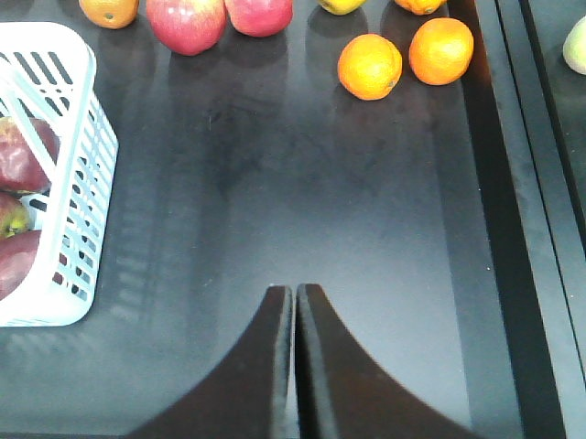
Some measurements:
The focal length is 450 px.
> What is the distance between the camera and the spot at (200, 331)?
About 17.6 inches from the camera.
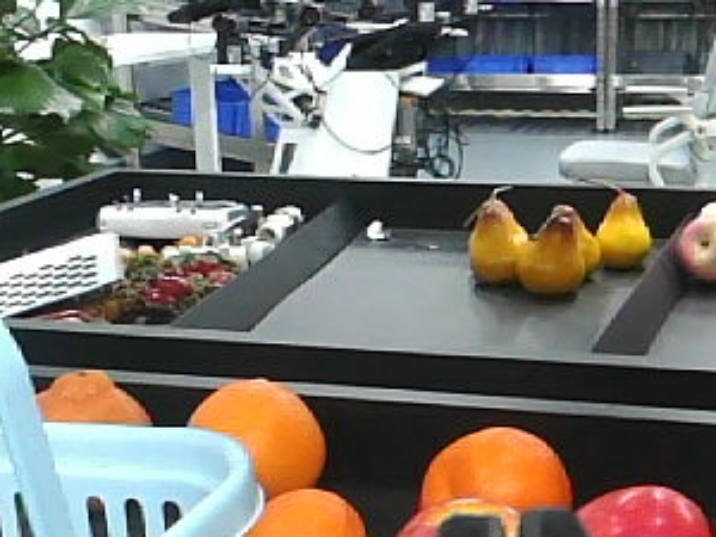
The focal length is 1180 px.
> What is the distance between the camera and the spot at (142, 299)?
About 50.1 inches from the camera.
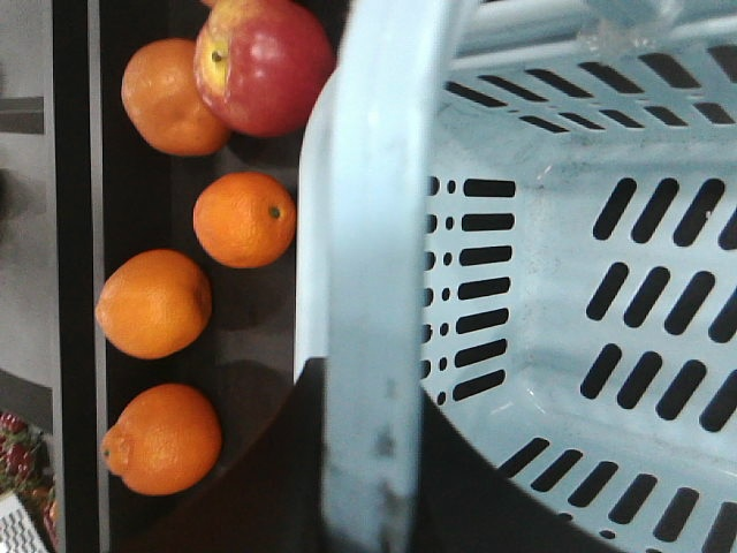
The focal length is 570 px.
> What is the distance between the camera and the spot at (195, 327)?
About 19.0 inches from the camera.
